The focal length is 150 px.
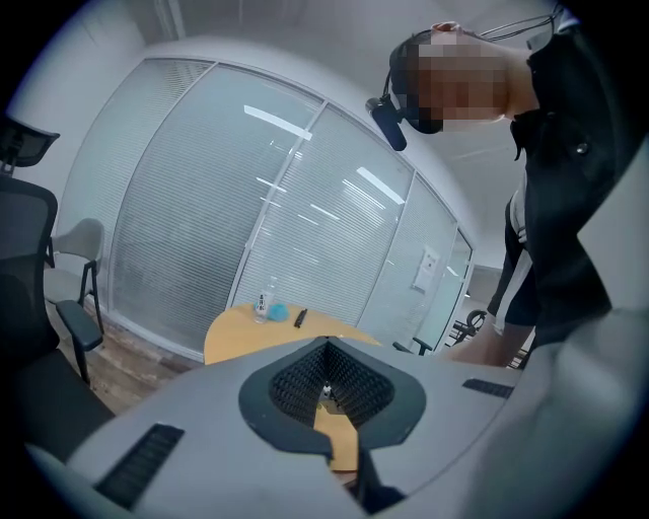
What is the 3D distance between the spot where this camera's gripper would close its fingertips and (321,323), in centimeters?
91.7

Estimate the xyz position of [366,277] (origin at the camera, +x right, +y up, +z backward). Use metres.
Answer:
(0.366, -0.165, -1.323)

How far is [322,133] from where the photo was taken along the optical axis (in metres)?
1.02

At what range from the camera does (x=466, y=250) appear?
6.792 ft

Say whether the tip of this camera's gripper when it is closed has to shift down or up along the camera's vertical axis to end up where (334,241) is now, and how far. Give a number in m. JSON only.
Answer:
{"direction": "up", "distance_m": 0.184}

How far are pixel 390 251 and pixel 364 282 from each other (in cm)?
38.9

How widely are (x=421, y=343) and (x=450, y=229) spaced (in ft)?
4.99

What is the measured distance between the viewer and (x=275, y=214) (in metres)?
1.00

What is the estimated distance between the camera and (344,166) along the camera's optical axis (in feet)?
3.67

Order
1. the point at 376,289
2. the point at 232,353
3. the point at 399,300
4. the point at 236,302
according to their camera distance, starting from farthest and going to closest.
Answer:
the point at 399,300 > the point at 376,289 > the point at 236,302 > the point at 232,353

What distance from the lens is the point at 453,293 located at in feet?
6.65

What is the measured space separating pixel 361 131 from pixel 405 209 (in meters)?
0.85

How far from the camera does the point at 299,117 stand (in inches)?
37.11

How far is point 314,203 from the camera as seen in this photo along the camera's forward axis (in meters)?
1.08

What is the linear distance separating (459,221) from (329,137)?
6.980ft

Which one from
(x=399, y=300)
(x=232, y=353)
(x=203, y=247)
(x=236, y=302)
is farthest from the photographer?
(x=399, y=300)

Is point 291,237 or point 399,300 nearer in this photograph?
point 291,237

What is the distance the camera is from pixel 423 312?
1735mm

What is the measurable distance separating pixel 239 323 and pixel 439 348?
3.08 meters

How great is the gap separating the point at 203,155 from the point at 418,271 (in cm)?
221.4

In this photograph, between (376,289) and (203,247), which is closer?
(203,247)

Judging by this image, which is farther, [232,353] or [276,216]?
[276,216]

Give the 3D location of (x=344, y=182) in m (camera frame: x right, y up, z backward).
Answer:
(0.151, 0.602, -1.137)

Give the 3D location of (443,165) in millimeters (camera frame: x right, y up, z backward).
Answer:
(1581, 1244, -1557)

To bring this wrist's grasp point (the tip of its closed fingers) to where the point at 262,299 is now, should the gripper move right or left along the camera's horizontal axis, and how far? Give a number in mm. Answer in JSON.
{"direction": "left", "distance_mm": 291}

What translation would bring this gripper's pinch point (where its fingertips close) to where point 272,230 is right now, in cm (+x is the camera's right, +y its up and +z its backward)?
(-37.0, 24.6, -89.8)

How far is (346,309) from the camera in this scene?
50.95 inches
